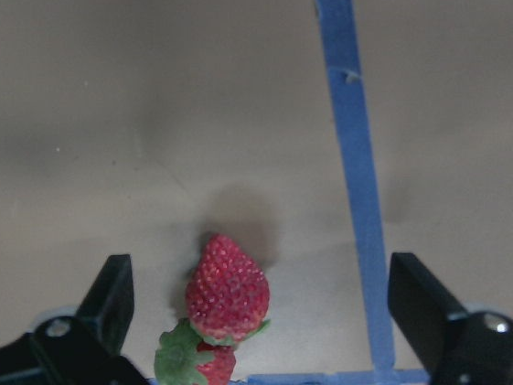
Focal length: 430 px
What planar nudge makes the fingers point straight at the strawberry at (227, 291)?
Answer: About 0.011m to the left and 0.002m down.
